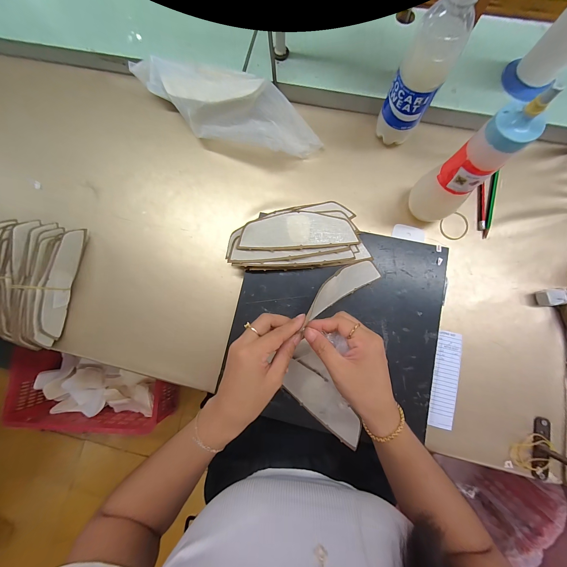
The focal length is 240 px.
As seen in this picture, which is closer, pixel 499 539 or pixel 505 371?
pixel 505 371

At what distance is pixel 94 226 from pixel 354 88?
20.12 inches

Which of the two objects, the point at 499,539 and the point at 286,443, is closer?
the point at 286,443

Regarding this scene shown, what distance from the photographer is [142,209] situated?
427 mm

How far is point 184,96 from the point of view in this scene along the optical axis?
394 millimetres

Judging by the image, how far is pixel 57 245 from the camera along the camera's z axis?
0.38 meters

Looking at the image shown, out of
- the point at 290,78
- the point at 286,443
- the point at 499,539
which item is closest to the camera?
the point at 286,443

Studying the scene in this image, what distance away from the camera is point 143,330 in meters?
0.40

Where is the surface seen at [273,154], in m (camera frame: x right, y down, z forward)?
(-0.019, -0.230, 0.431)

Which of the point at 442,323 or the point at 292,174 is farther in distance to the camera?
the point at 292,174

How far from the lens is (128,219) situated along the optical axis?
16.75 inches

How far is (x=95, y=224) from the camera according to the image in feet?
1.40

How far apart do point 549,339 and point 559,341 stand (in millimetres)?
13

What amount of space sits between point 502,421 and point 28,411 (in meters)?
1.51

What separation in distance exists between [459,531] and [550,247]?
1.396 feet

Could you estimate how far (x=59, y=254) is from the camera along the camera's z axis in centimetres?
37.7

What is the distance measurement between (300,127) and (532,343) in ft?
1.65

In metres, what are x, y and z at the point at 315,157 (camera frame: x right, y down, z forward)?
(0.056, -0.221, 0.424)

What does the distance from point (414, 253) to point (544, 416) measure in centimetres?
29.9

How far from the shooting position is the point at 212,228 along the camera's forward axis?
41.8cm

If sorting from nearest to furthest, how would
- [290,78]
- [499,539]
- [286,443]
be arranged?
1. [286,443]
2. [290,78]
3. [499,539]

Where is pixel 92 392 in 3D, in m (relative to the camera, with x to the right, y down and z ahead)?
(-0.826, 0.470, 1.042)

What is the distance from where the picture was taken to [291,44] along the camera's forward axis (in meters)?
0.42
